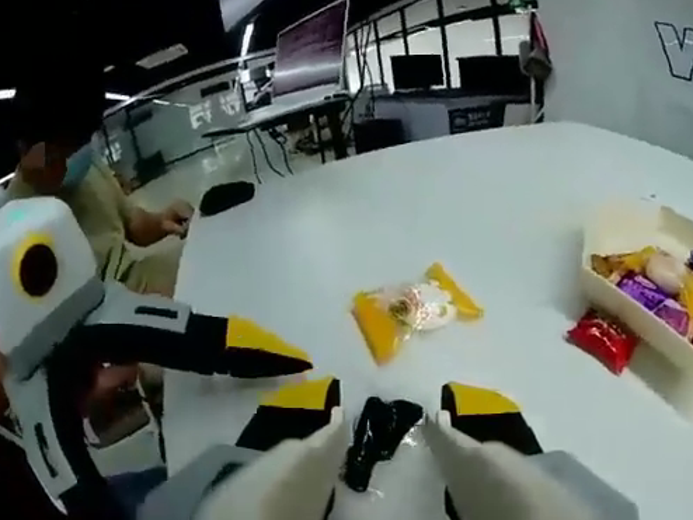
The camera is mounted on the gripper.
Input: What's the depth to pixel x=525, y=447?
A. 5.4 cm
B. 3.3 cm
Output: A
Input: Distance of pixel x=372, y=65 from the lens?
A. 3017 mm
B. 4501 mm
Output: B
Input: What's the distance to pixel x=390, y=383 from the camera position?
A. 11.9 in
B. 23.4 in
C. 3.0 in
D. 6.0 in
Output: D
